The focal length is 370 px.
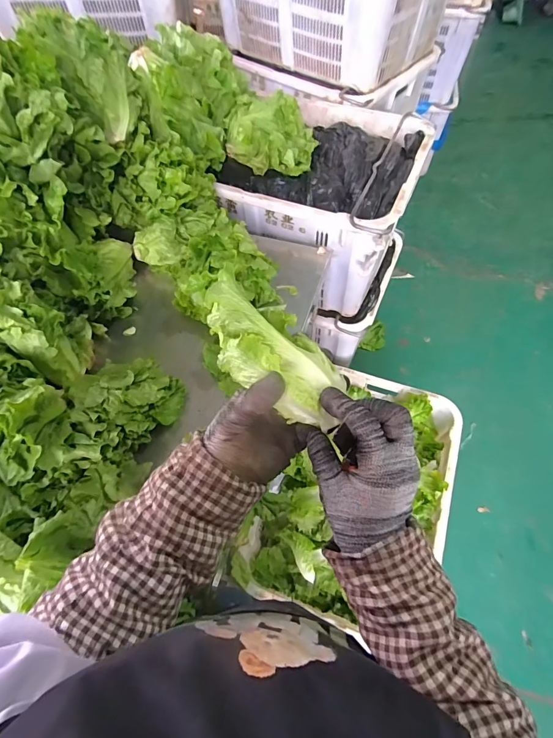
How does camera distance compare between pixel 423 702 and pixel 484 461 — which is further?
pixel 484 461

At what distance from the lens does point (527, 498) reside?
131.0 cm

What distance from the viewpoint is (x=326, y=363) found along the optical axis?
1.054 ft

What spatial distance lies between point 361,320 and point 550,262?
1314mm

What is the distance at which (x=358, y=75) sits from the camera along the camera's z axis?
42.63 inches

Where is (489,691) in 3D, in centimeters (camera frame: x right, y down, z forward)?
(14.9, 22.6, 26.1)

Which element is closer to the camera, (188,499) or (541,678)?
(188,499)

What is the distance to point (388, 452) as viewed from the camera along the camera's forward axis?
0.27m

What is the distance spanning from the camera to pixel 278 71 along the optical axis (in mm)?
1232

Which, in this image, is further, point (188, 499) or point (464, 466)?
point (464, 466)

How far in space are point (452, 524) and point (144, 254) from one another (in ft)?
4.67

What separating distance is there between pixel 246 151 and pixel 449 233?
150.1cm

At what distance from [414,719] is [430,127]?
3.917 feet

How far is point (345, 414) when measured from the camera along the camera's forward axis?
28.3cm

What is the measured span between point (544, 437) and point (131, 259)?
1526 millimetres

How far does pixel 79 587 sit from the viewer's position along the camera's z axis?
291 mm

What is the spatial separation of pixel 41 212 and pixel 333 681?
750mm

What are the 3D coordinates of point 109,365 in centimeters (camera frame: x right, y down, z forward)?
(-29.4, -0.7, 65.4)

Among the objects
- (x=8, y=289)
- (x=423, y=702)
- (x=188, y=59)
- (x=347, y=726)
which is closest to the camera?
(x=347, y=726)

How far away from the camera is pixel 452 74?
67.19 inches

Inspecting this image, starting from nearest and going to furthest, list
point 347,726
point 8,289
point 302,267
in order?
1. point 347,726
2. point 8,289
3. point 302,267

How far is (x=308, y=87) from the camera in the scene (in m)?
1.19

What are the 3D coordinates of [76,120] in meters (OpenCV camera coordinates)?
(-0.359, -0.446, 0.669)
